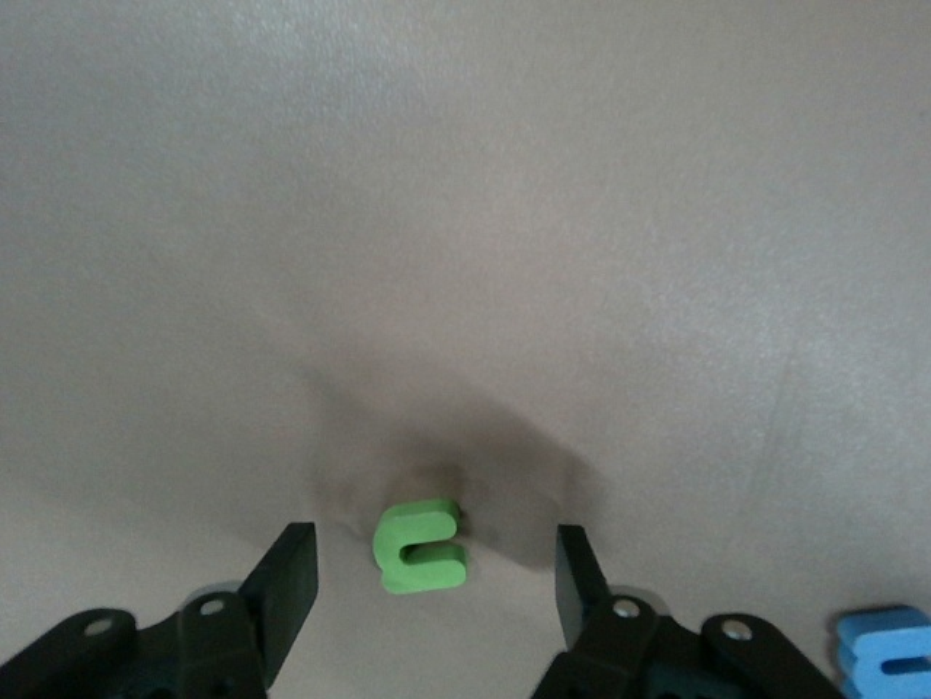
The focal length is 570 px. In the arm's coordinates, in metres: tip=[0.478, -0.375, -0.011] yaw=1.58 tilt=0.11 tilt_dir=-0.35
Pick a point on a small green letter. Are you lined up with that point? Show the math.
Small green letter: pixel (418, 564)
Going straight down, the gripper lands at: (434, 569)
Error right in the image ≈ -0.004 m
Error up in the image ≈ 0.007 m
Image right, in the arm's axes = (cos(yaw), sin(yaw)) = (cos(1.58), sin(1.58)) = (-0.009, 1.000)
Image up, in the arm's axes = (-sin(yaw), cos(yaw)) = (-1.000, -0.009)
Move = error right · image right + error up · image up = -0.004 · (-0.009, 1.000) + 0.007 · (-1.000, -0.009) = (-0.007, -0.004) m
Target = tip + move = (0.478, -0.375) + (-0.007, -0.004) = (0.471, -0.379) m
Distance to move = √((-0.007)² + (-0.004)²) = 0.008 m
Lined up (within 0.02 m)? 0.008 < 0.02, so yes
